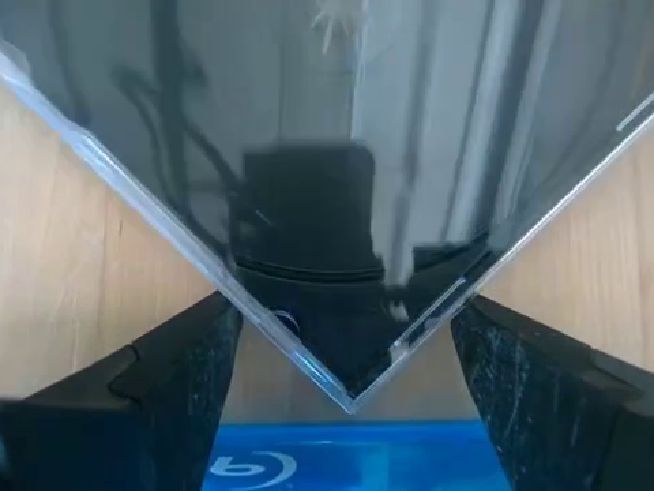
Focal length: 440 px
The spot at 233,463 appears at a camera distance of 9.9 centimeters.
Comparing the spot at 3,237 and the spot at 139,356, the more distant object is the spot at 3,237.
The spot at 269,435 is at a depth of 10.2 centimeters.
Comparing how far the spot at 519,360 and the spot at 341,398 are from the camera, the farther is the spot at 341,398.
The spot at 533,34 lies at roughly 11.6 centimeters from the camera.
